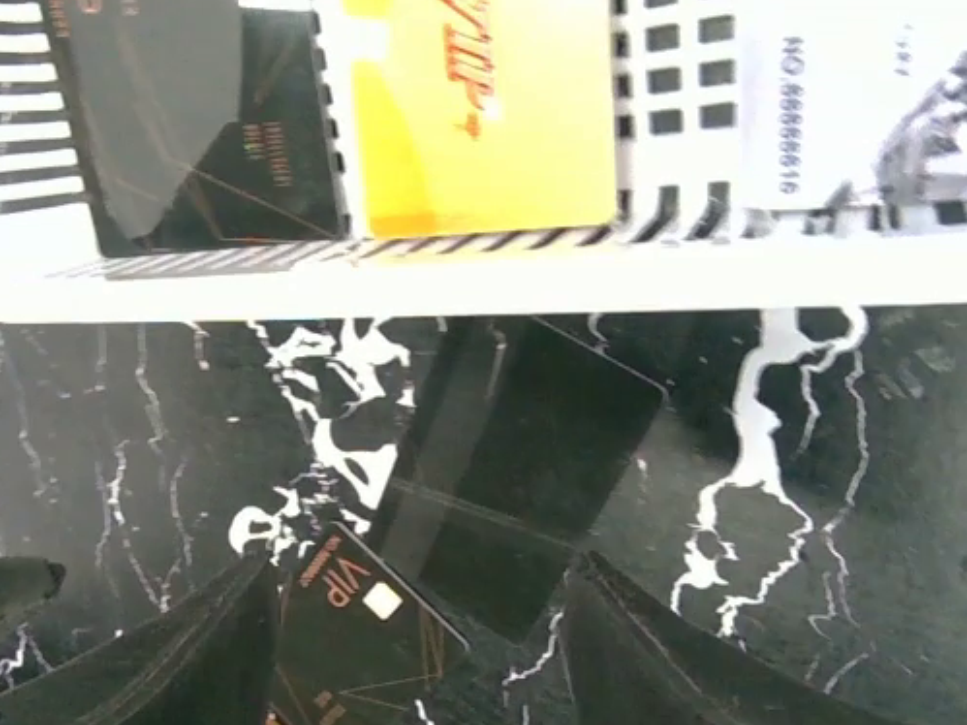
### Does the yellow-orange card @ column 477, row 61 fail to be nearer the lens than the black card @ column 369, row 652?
no

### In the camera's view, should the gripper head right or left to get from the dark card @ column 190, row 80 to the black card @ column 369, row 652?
right

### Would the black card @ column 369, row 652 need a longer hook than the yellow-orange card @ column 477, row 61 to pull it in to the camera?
yes

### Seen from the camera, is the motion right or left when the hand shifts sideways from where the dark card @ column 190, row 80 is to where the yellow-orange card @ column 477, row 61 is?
right

